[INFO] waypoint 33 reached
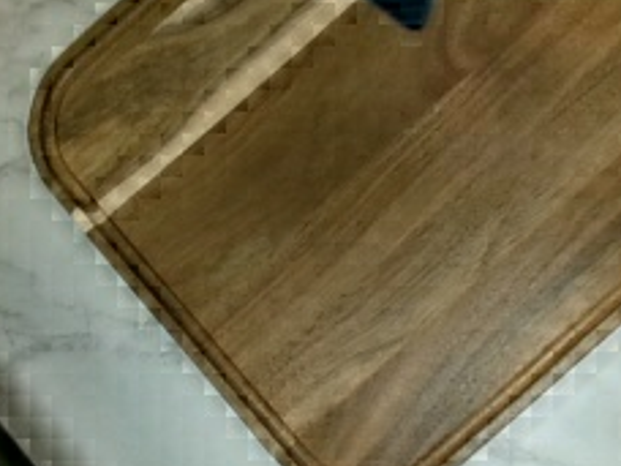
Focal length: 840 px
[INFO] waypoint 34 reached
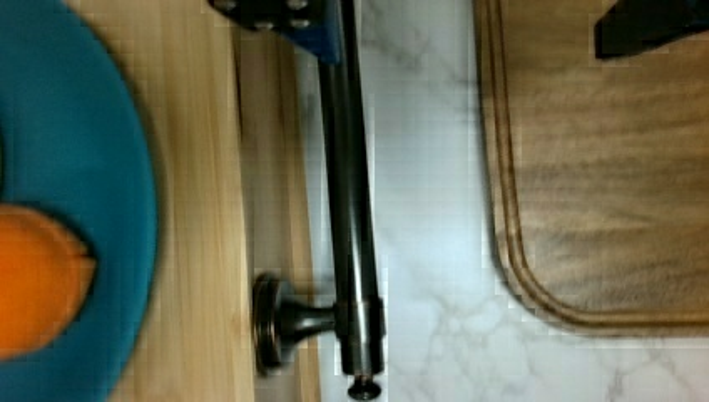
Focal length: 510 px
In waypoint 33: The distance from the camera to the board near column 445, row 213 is 44.3 centimeters.
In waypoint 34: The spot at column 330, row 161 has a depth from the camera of 25.6 centimeters.
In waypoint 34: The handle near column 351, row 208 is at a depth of 25.2 centimeters.
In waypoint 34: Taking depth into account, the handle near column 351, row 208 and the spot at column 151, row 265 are 9.5 centimeters apart.
